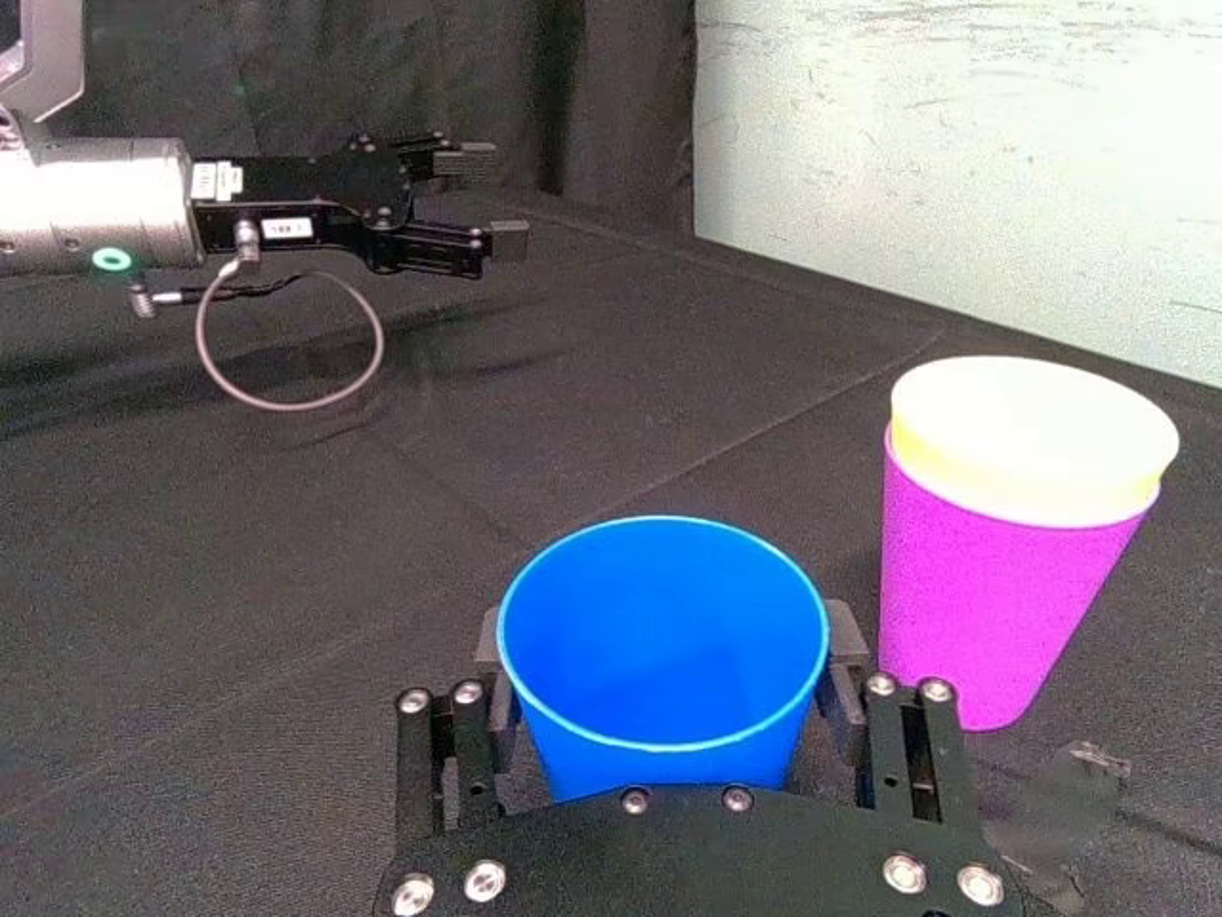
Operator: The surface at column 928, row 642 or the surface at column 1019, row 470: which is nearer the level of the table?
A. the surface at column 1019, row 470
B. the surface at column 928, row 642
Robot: B
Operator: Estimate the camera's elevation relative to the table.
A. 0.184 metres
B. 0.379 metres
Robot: A
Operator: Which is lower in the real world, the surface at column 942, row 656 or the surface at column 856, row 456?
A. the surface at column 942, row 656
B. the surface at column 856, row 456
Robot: B
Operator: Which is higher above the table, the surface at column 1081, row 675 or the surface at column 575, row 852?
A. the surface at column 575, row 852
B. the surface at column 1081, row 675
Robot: A
